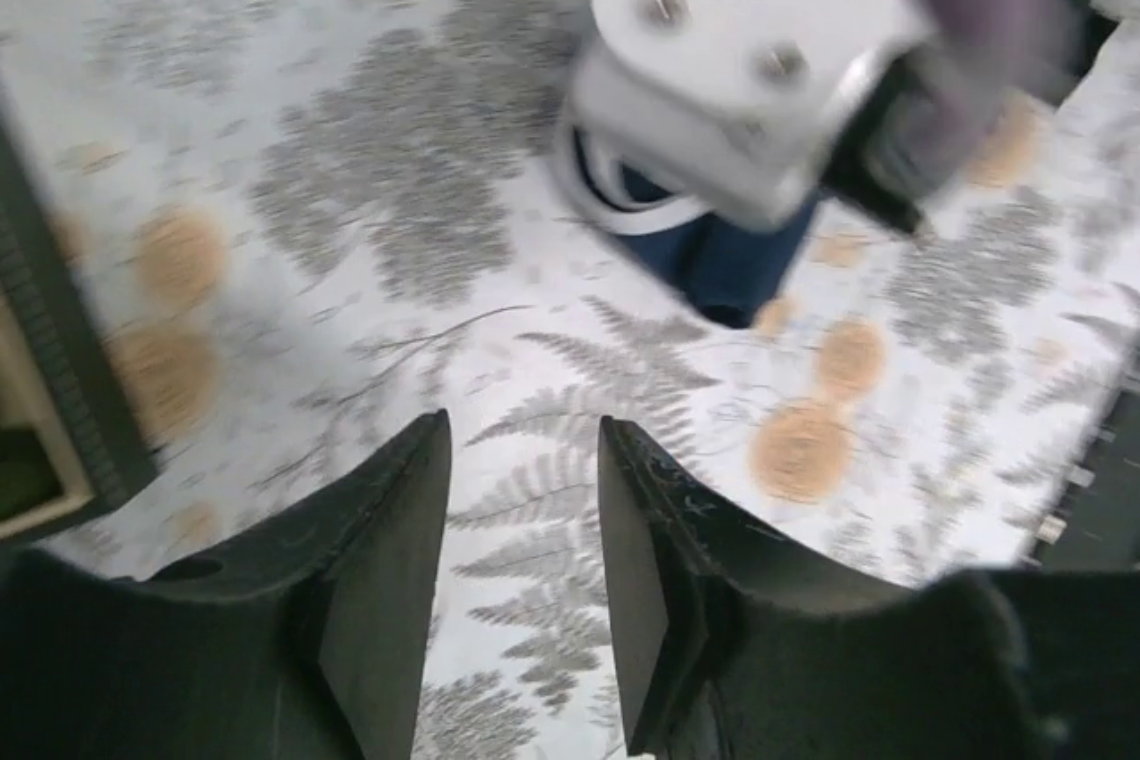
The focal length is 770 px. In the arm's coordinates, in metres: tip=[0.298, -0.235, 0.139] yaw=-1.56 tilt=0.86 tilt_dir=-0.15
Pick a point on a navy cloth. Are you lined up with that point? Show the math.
Navy cloth: at (721, 261)
Where the gripper would land if it went straight down: (457, 381)
Offset right in the picture: about 0.092 m
Offset up in the picture: about 0.043 m
Picture right, in the arm's axes = (cos(yaw), sin(yaw)) = (cos(-1.56), sin(-1.56)) = (0.011, -1.000)
Picture up, in the arm's axes = (-sin(yaw), cos(yaw)) = (1.000, 0.011)
Move = offset right * picture right + offset up * picture up = 0.092 * (0.011, -1.000) + 0.043 * (1.000, 0.011) = (0.044, -0.092) m
New position = tip + move = (0.298, -0.235) + (0.044, -0.092) = (0.342, -0.327) m
Distance to move = sqrt(0.044^2 + (-0.092)^2) = 0.102 m
Lined up (within 0.02 m)? 0.102 >= 0.02, so no
